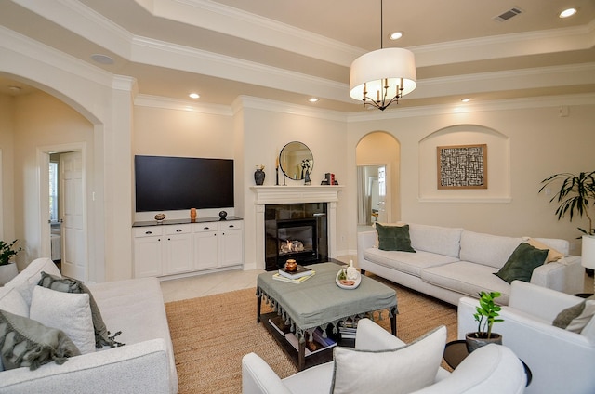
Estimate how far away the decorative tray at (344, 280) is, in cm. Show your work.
Endpoints: (335, 279), (361, 279)
True size ≈ 24.0 cm
Size in the image = 361 − 335 = 26 px
Focal length ≈ 280 px
Distance from the camera = focal length × true size ÷ size in the image = 280 × 24.0 ÷ 26 = 258.5 cm
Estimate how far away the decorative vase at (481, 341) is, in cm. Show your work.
Endpoints: (465, 346), (501, 335)
True size ≈ 19.3 cm
Size in the image = √((501 − 465)² + (346 − 335)²) = 38 px
Distance from the camera = focal length × true size ÷ size in the image = 280 × 19.3 ÷ 38 = 142.2 cm
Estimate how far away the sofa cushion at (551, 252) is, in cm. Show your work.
Endpoints: (527, 240), (561, 259)
True size ≈ 38.9 cm
Size in the image = √((561 − 527)² + (259 − 240)²) = 39 px
Distance from the camera = focal length × true size ÷ size in the image = 280 × 38.9 ÷ 39 = 279.3 cm
